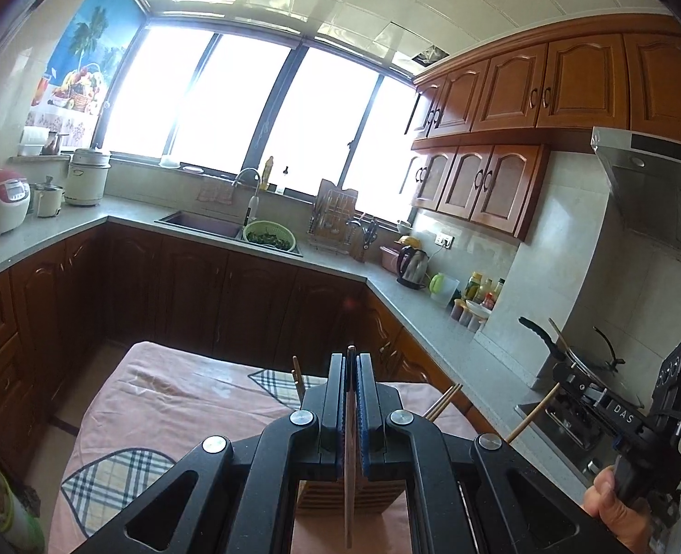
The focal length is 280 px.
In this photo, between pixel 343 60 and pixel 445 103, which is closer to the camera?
pixel 445 103

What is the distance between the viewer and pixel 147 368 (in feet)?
1.417

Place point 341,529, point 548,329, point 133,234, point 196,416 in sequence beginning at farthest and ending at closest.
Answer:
point 133,234
point 548,329
point 196,416
point 341,529

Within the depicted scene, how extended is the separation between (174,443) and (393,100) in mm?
2389

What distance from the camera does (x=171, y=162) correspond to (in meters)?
1.575

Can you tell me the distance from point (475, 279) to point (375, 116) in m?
1.442

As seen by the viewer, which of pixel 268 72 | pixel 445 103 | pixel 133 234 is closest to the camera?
pixel 133 234

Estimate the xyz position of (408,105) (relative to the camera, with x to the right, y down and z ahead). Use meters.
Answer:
(0.527, -1.386, 1.931)

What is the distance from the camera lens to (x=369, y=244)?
1.822 metres

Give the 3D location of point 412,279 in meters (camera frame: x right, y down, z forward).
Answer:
(0.421, 0.013, 1.618)

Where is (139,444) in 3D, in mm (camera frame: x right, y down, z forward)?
(-301, 239, 281)

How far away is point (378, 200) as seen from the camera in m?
2.146

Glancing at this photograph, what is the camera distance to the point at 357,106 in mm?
1873

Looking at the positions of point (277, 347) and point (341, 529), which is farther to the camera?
point (277, 347)

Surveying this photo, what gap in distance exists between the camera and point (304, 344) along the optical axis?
1540mm

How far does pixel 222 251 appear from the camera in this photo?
1269 mm

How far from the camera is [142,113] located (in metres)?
1.462

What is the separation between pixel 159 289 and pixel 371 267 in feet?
4.175

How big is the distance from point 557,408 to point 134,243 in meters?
1.831

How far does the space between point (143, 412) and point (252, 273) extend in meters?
1.034

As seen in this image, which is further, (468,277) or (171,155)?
(171,155)

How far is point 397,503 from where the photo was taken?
338mm

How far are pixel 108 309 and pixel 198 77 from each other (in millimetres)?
1686
